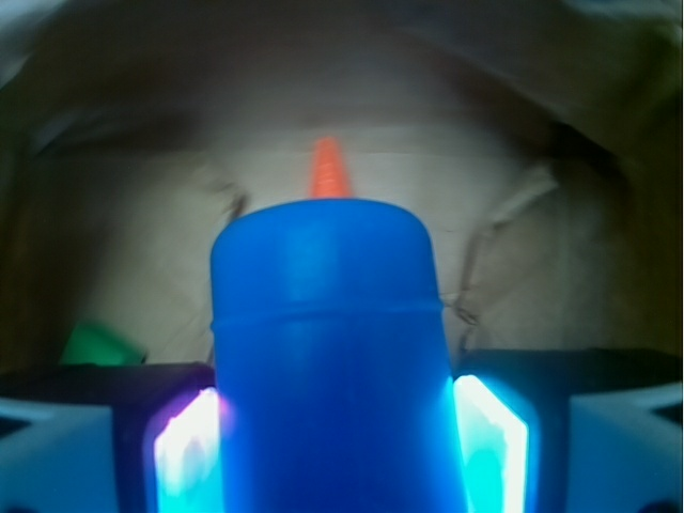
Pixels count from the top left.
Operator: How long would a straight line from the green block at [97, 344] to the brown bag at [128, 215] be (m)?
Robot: Around 0.061m.
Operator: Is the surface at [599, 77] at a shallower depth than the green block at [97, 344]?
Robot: yes
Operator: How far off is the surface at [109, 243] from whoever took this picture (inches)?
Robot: The camera is 6.3in from the surface at [109, 243].
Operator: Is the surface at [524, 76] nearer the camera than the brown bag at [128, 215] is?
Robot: yes
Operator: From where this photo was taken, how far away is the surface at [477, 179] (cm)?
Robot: Looks like 16.0cm.
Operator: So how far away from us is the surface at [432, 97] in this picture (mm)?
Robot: It's roughly 150mm from the lens.
